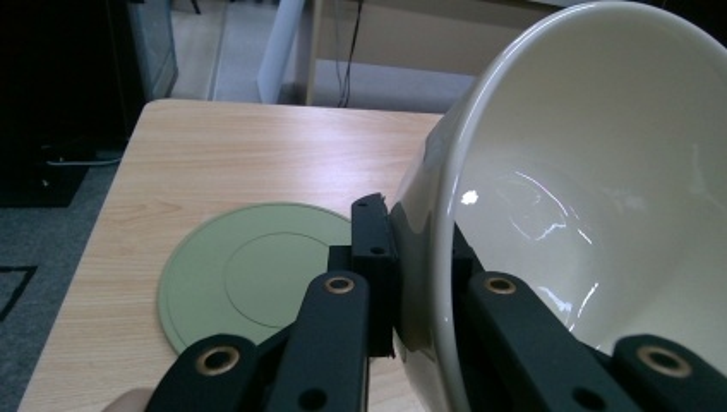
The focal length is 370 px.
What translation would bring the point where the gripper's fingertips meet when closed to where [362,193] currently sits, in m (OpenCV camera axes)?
(-0.011, -0.020, 0.241)

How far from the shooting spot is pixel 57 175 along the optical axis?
1.138m

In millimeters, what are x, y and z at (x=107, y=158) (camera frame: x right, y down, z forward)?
(-864, -160, 1244)

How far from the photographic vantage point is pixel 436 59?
1605 millimetres

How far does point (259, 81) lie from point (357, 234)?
209.3 cm

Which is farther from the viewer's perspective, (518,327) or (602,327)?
(602,327)

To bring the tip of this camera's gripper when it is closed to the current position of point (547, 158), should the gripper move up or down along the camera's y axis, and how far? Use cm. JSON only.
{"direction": "up", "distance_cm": 2.8}

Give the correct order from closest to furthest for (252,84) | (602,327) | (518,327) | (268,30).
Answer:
(518,327), (602,327), (252,84), (268,30)

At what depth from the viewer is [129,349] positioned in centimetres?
20.4

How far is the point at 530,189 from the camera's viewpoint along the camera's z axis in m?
0.162

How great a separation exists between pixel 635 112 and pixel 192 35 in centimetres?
281.4

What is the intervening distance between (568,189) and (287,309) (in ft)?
0.567

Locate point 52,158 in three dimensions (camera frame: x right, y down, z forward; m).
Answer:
(-1.002, -0.153, 1.187)

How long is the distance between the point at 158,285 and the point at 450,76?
2545 mm

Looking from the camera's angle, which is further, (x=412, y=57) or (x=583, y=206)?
(x=412, y=57)

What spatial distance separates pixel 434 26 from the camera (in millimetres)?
1504

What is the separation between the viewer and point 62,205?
106.7cm

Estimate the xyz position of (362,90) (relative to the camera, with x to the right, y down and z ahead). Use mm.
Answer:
(-6, -636, 2037)

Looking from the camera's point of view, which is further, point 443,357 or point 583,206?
point 583,206

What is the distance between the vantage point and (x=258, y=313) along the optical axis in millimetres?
230

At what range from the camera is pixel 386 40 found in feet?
4.941

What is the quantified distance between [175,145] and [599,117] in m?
0.347

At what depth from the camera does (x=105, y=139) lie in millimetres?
1281

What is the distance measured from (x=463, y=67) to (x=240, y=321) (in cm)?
167.3

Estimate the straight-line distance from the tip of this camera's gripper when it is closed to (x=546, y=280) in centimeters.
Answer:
8.6

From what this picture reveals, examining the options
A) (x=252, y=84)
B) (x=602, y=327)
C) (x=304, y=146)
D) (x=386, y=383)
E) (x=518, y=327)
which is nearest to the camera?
(x=518, y=327)

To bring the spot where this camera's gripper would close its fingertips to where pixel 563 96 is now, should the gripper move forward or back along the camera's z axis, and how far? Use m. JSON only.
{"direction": "forward", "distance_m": 0.023}
